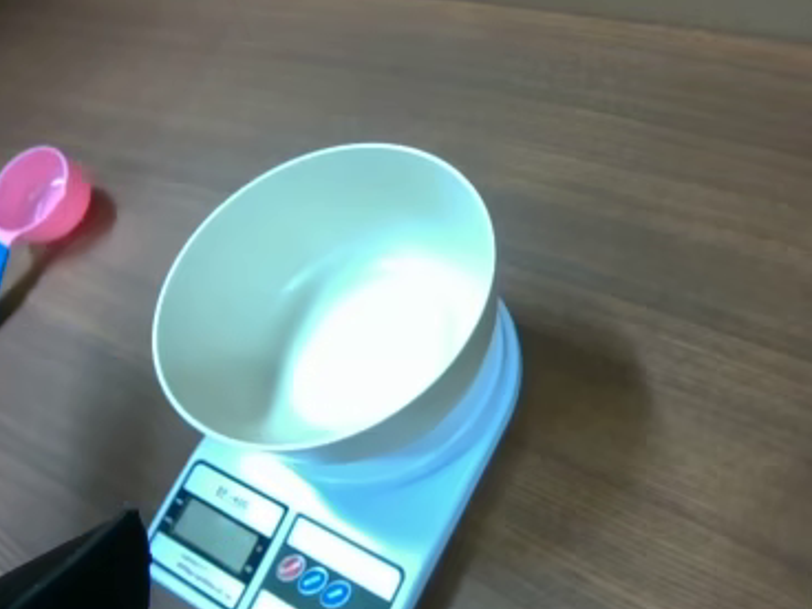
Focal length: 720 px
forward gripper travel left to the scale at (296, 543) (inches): 7.7
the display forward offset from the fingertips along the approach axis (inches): 8.3
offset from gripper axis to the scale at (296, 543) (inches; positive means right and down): [-3.9, 7.3]
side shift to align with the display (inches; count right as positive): -5.9
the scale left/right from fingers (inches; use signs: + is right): -3.9
